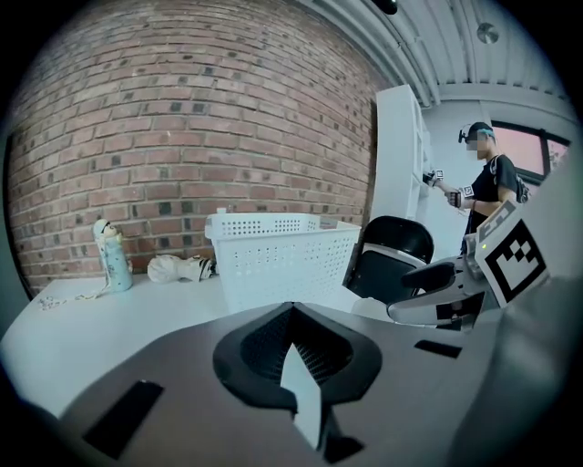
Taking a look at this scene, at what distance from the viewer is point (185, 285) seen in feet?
1.15

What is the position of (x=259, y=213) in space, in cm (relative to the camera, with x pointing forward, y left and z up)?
(43.7, 10.3, 7.1)

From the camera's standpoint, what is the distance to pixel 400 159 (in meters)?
0.65

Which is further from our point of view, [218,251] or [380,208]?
[380,208]

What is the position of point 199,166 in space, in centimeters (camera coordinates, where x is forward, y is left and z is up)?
(38.4, 30.9, 23.3)

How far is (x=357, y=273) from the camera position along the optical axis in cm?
88.1

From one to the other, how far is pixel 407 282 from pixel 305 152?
617 millimetres

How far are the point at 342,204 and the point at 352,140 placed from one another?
40.7cm

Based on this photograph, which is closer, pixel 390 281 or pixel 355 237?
pixel 355 237

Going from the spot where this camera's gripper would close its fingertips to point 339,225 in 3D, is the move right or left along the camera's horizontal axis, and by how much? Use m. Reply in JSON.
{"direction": "right", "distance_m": 0.137}

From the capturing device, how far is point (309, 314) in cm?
8.6

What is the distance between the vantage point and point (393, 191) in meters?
0.73

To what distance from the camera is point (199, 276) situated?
378 mm

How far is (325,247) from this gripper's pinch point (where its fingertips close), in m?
0.19

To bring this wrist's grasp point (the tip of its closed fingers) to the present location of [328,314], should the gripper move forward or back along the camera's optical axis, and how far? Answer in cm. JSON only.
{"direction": "back", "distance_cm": 2.5}

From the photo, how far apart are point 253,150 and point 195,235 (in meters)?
0.38

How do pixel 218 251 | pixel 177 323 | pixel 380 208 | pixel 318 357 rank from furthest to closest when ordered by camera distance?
pixel 380 208 > pixel 177 323 > pixel 218 251 > pixel 318 357

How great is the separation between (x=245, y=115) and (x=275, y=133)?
137 millimetres

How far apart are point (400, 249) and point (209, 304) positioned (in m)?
0.95

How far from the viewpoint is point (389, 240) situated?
746 mm

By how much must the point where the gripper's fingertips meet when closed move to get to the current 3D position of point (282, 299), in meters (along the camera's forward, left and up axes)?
(0.159, 0.025, -0.079)

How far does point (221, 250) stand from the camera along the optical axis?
17.4 cm

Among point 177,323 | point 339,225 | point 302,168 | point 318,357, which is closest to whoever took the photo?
point 318,357

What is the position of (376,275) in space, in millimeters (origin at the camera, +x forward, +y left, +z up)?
(777, -545, -257)

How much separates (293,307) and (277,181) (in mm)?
532

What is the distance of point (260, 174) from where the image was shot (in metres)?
0.50

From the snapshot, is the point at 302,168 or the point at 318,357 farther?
the point at 302,168
